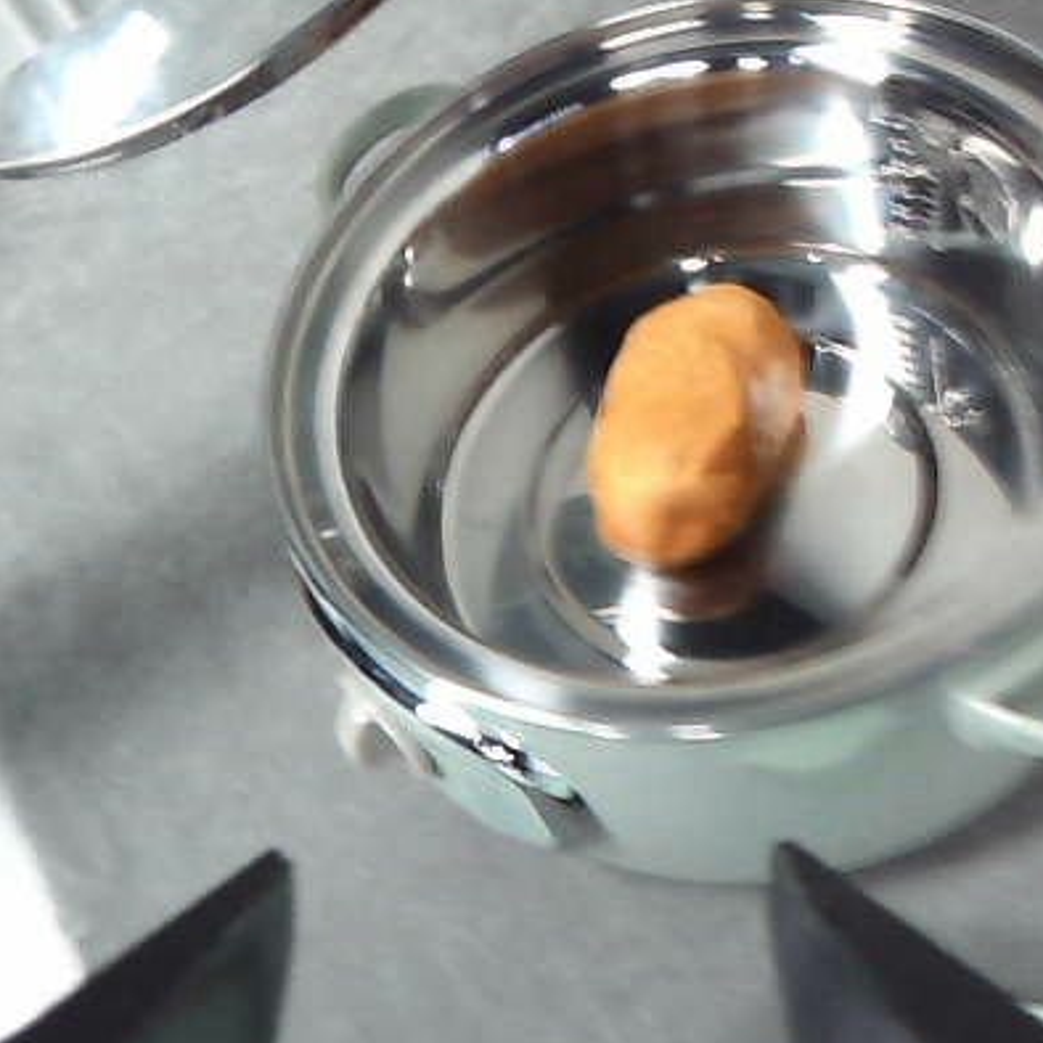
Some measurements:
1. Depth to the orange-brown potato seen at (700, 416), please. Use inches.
13 in
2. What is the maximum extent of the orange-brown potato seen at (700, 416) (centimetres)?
9 cm
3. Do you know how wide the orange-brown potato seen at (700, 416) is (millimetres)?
62 mm
